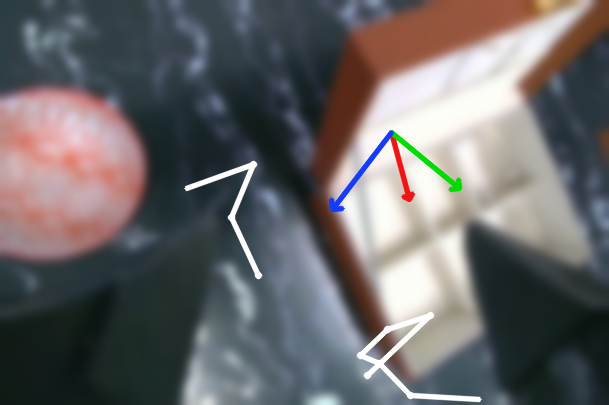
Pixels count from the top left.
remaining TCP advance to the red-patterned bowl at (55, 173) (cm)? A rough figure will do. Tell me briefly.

13 centimeters.

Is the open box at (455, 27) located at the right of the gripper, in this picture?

Yes.

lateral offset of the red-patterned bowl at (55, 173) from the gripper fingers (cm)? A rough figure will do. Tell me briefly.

Something like 23 centimeters to the left.

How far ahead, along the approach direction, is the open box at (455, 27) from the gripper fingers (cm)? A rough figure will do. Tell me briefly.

Roughly 11 centimeters ahead of the tips.

